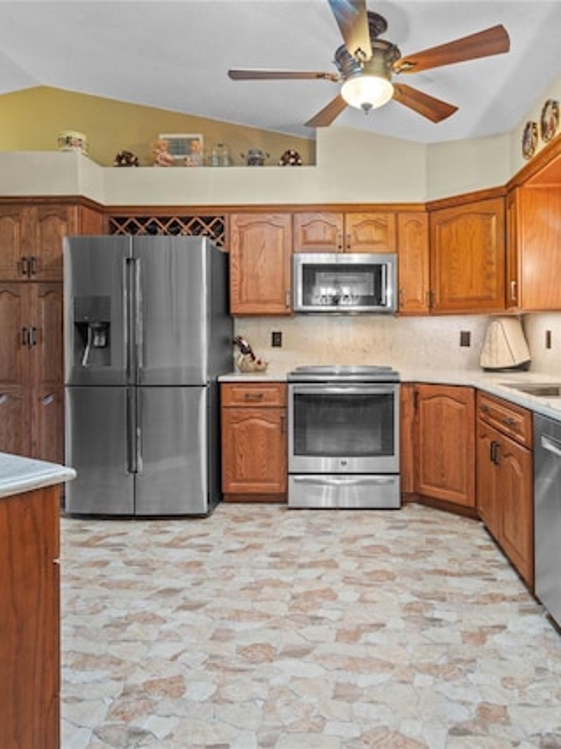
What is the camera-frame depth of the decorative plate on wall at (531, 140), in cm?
337.3
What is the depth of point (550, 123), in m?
3.051
